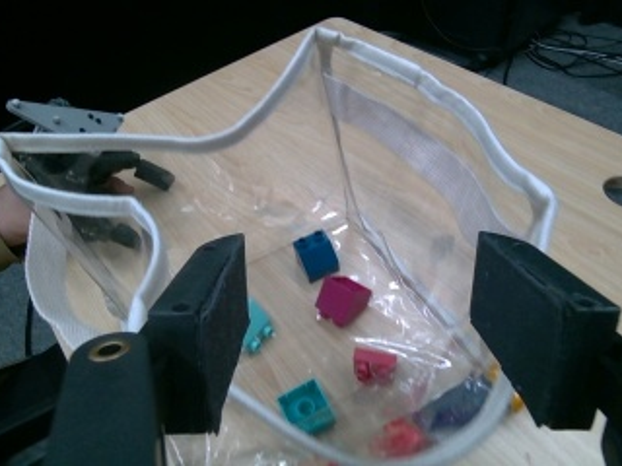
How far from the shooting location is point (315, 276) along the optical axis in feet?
1.270

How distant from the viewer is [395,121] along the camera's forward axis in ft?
0.925

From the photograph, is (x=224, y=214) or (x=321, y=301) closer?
(x=321, y=301)

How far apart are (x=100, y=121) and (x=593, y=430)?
46.7 centimetres

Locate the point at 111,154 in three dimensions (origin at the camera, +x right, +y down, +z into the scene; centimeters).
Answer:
(-20.9, -8.3, 44.8)

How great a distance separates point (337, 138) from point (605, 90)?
5.715ft

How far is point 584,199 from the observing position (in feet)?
1.385

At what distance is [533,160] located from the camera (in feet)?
1.525

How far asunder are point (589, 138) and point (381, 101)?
0.336 meters

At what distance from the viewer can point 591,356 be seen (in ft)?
0.221

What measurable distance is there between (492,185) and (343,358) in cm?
19.7

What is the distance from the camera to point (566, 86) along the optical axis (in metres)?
1.629

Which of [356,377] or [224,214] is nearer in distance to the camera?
[356,377]

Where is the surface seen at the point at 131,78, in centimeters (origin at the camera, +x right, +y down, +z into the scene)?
(-49.9, -43.0, 118.5)

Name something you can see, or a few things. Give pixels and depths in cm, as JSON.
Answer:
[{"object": "blue block", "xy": [315, 255], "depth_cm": 38.0}]

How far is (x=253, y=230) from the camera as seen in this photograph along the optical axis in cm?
44.1

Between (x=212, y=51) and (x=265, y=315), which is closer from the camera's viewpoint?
(x=265, y=315)

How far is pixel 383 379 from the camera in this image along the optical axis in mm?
316
